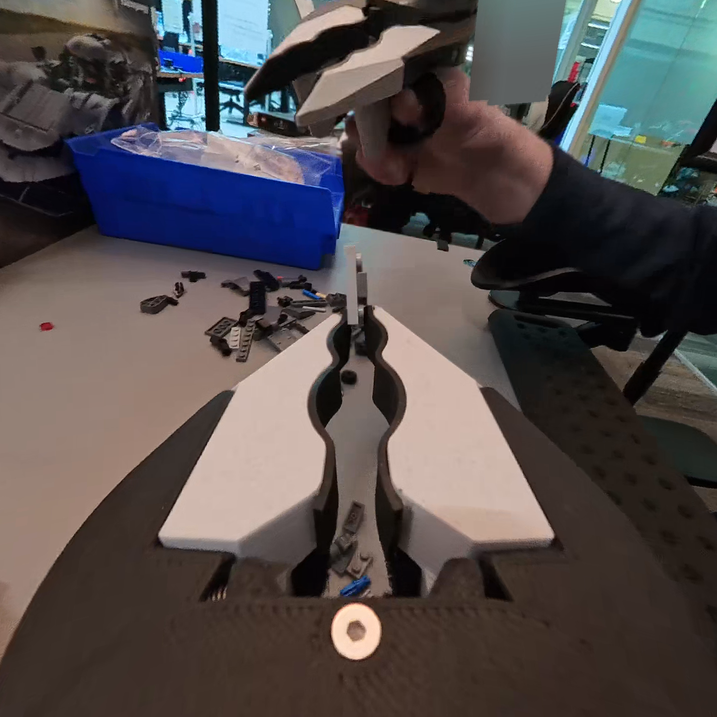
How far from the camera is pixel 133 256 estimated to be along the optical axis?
45.2cm

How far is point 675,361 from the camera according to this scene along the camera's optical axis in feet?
6.922

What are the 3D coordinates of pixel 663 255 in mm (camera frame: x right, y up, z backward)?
(270, 92, -352)

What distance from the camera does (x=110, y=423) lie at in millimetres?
260

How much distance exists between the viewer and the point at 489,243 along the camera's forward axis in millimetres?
1810

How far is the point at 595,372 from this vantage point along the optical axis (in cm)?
38.1

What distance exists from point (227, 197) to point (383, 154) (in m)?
0.243

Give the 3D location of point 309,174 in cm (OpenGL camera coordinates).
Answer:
(-6.9, 26.1, -56.2)

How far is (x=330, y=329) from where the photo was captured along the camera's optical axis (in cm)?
11.9

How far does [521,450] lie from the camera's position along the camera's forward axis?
0.079 metres

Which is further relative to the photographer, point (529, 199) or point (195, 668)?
point (529, 199)

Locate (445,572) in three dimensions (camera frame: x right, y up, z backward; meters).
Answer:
(0.013, -0.031, -0.059)

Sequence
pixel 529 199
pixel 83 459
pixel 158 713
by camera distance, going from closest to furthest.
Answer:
pixel 158 713 → pixel 83 459 → pixel 529 199

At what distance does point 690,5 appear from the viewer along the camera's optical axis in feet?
10.336

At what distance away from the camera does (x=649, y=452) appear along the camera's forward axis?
29.8 centimetres

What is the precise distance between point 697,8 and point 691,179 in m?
1.349

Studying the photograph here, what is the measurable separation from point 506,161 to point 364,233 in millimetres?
375

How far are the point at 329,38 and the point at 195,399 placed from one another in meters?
0.244

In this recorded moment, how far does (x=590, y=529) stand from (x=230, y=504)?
6.0 centimetres

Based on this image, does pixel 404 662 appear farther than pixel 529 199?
No

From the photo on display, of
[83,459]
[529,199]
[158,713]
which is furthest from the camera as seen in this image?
[529,199]

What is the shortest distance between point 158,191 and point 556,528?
50.1cm
